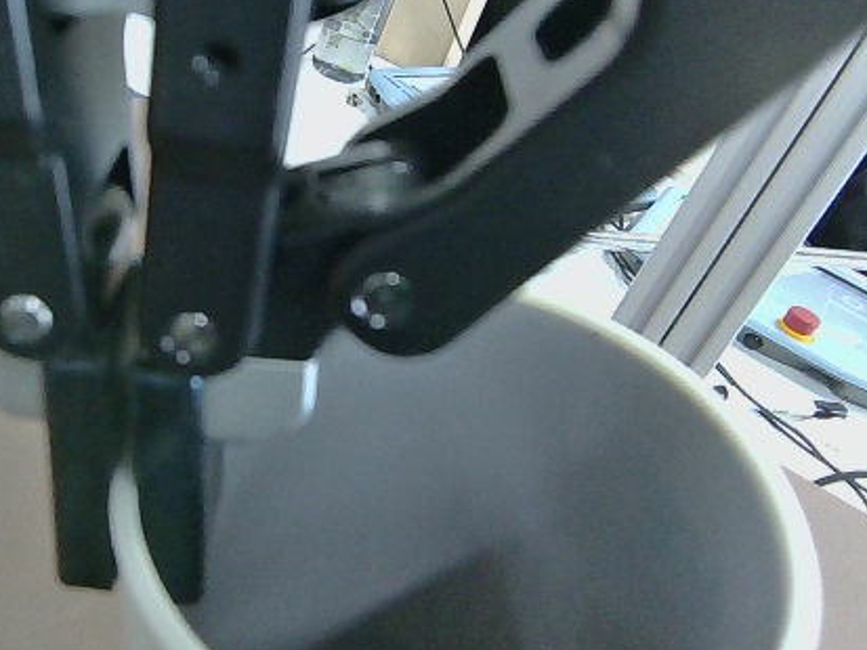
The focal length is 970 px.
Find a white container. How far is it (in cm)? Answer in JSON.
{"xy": [536, 516], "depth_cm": 16.9}
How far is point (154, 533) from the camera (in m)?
0.11
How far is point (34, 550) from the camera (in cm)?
37.0
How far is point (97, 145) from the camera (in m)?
0.10
